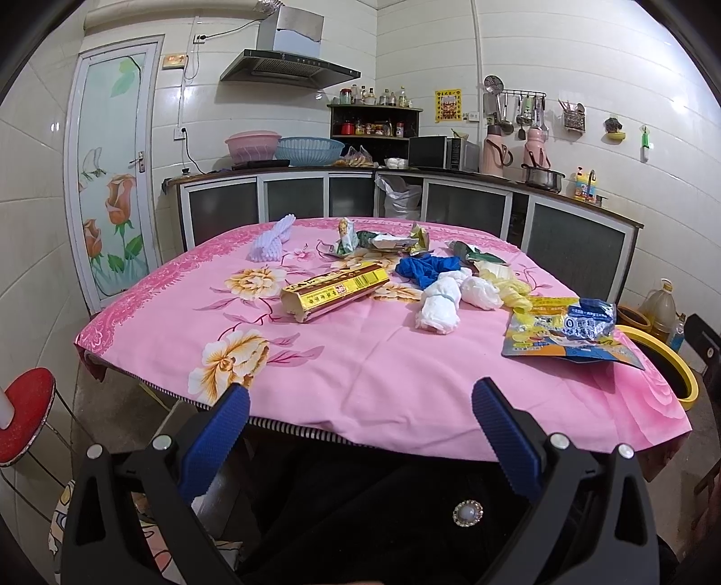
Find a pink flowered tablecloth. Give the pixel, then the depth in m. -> (361, 360), 0.230 metres
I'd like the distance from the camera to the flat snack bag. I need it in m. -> 0.284
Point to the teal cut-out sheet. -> can't see any teal cut-out sheet
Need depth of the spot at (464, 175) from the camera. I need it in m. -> 1.442
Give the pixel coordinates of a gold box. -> (336, 290)
